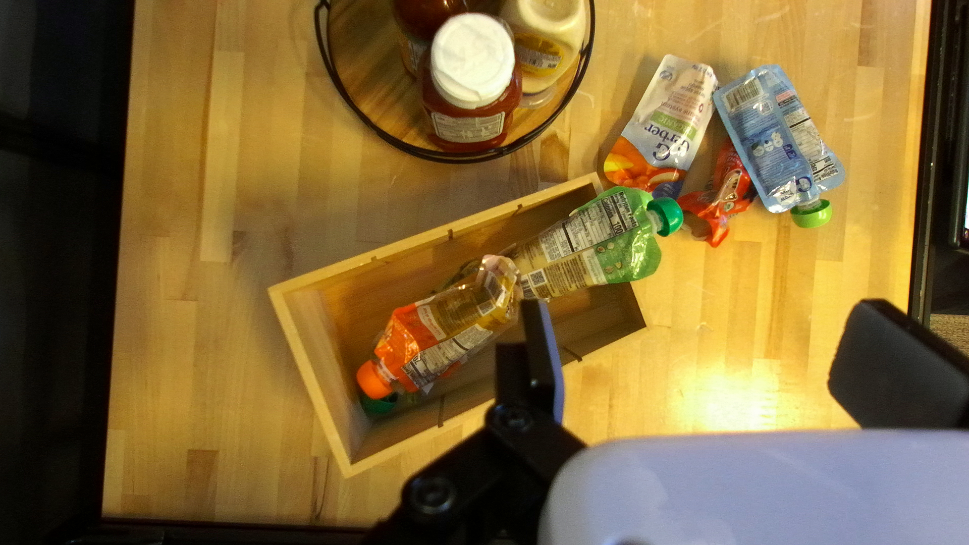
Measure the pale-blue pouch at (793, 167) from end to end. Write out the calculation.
Actual size: about 15.2 cm
Edge pixels: (742, 76), (824, 222)
Apparent size = sqrt((824 - 742)^2 + (222 - 76)^2) = 167 px
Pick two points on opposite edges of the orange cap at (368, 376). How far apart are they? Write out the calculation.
Actual size: about 3.1 cm
Edge pixels: (361, 365), (382, 397)
Apparent size = sqrt((382 - 361)^2 + (397 - 365)^2) = 38 px
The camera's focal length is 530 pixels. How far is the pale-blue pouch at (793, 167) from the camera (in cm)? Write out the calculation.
Depth = focal length * actual size / apparent size = 530 * 15.2 / 167 = 48.2 cm
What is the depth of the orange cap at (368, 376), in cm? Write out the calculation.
Depth = focal length * actual size / apparent size = 530 * 3.1 / 38 = 43.2 cm
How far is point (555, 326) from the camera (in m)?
0.50
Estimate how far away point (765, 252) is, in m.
0.52
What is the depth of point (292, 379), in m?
0.50
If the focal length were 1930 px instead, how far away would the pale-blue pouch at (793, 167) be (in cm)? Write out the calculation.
Depth = focal length * actual size / apparent size = 1930 * 15.2 / 167 = 175.7 cm
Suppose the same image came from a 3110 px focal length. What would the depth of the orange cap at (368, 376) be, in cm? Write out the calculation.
Depth = focal length * actual size / apparent size = 3110 * 3.1 / 38 = 253.7 cm
